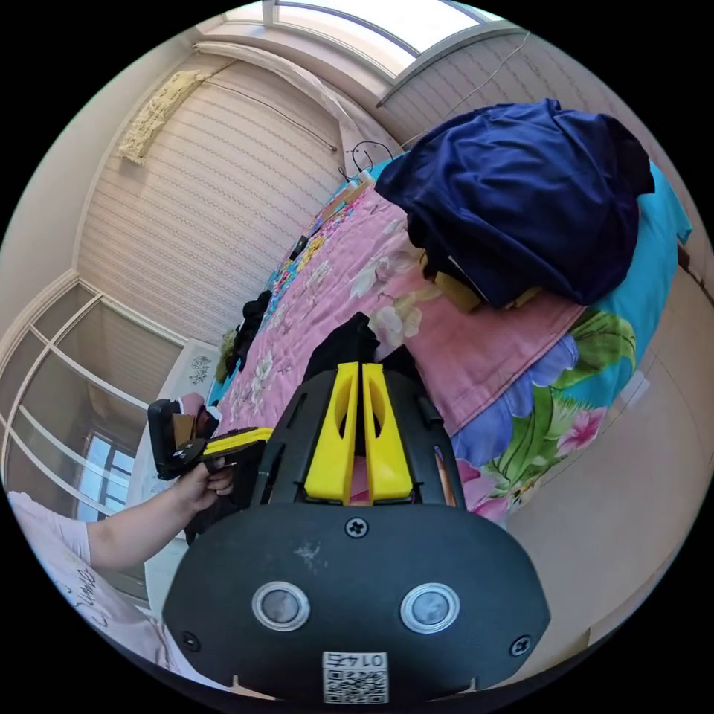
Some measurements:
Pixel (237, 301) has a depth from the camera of 189.4 centimeters.
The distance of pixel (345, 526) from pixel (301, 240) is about 132.2 centimeters.
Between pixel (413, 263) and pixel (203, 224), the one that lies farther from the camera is pixel (203, 224).
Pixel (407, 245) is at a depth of 28.3 centimeters.
